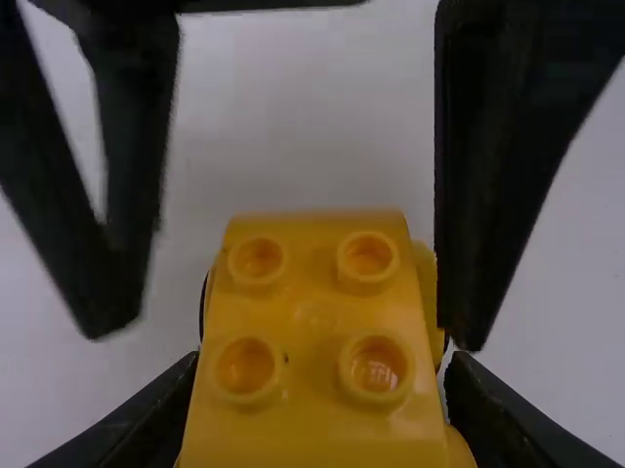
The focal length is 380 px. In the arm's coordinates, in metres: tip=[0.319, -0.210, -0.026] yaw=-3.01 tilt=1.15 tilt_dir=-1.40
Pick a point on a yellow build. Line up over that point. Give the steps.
Yellow build: at (311, 321)
Where the gripper would land: (322, 375)
Gap right in the picture ≈ 0.001 m
Gap up in the picture ≈ -0.007 m, ignoring height (the point only appears above the landing spot because of the viewpoint)
Picture right, in the arm's axes = (cos(yaw), sin(yaw)) = (cos(-3.01), sin(-3.01)) = (-0.991, -0.131)
Picture up, in the arm's axes = (-sin(yaw), cos(yaw)) = (0.131, -0.991)
Move = gap right · picture right + gap up · picture up = 0.001 · (-0.991, -0.131) + (-0.007) · (0.131, -0.991) = (-0.002, 0.007) m
Target = tip + move = (0.319, -0.210) + (-0.002, 0.007) = (0.317, -0.203) m
Distance to move = √((-0.002)² + 0.007²) = 0.007 m
Lined up already (within 0.02 m)? 0.007 < 0.02, so yes
